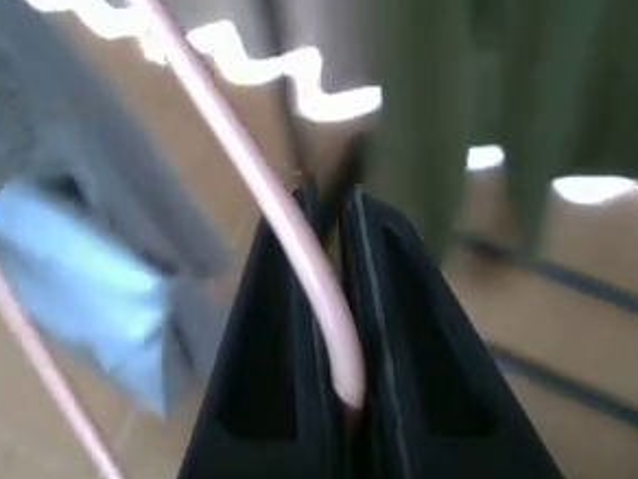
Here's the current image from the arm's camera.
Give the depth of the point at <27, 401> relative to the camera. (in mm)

1108mm

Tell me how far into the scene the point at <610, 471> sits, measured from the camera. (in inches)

37.0in

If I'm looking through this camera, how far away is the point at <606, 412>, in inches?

38.0in

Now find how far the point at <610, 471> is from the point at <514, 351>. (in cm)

19.3cm

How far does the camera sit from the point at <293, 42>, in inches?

38.6in

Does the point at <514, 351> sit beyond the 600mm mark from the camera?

yes

